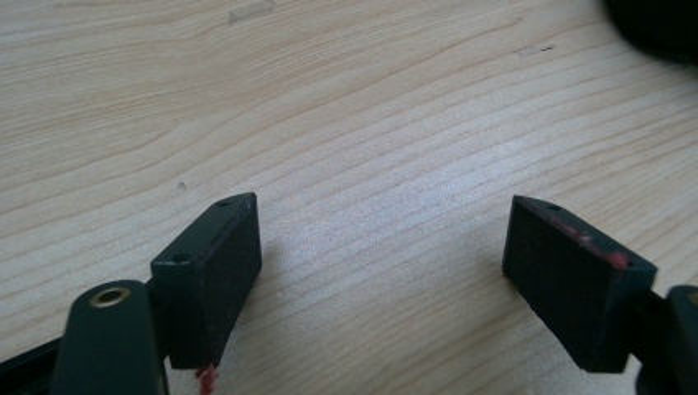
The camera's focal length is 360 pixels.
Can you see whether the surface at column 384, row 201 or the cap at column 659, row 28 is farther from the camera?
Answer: the cap at column 659, row 28
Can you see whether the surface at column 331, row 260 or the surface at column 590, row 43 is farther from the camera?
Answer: the surface at column 590, row 43
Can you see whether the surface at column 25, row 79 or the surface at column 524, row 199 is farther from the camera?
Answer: the surface at column 25, row 79
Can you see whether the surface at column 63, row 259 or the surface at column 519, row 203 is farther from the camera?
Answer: the surface at column 63, row 259
